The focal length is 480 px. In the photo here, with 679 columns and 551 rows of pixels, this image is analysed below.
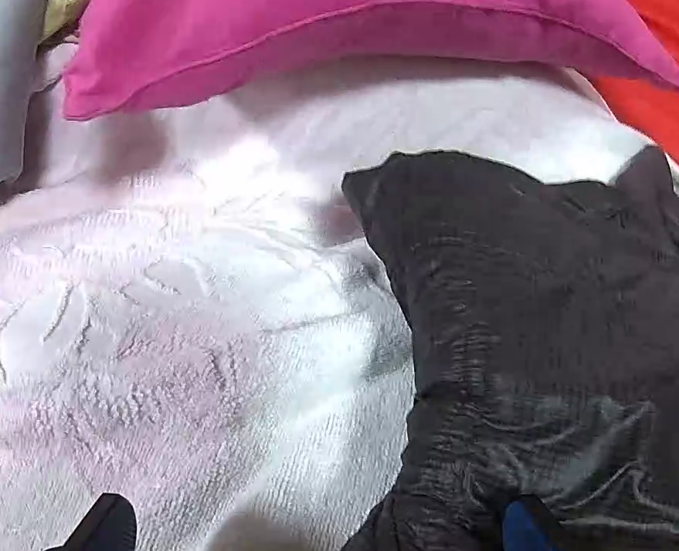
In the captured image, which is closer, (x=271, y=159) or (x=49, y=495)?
(x=49, y=495)

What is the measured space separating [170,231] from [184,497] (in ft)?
0.406

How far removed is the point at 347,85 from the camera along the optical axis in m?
0.293

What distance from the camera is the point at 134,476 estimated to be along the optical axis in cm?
11.4

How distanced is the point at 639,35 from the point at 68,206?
0.386 m

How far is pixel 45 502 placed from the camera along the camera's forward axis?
0.341 ft

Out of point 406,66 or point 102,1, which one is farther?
point 406,66

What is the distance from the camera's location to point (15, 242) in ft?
0.610

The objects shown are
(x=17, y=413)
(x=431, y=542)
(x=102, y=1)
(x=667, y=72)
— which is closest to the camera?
(x=431, y=542)

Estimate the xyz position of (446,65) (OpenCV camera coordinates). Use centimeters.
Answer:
(7.1, -14.3, 28.9)

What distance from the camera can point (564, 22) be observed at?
23.9 cm

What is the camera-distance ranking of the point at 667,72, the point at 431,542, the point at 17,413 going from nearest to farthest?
the point at 431,542 < the point at 17,413 < the point at 667,72

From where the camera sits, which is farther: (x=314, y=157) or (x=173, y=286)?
(x=314, y=157)

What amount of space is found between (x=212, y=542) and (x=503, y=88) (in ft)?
1.002

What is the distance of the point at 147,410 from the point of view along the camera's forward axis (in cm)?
13.0

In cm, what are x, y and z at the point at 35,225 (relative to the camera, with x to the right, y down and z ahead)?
(-14.6, -3.1, 19.6)

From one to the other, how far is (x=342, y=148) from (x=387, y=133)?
1.19 inches

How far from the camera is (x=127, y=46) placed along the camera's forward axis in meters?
0.172

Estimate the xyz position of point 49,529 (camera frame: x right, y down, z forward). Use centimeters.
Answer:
(-8.1, 6.6, 9.8)

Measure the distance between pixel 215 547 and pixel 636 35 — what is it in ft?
1.278

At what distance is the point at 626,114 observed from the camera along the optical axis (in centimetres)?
46.3

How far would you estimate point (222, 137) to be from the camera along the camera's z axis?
11.62 inches

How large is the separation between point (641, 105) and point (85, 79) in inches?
22.09
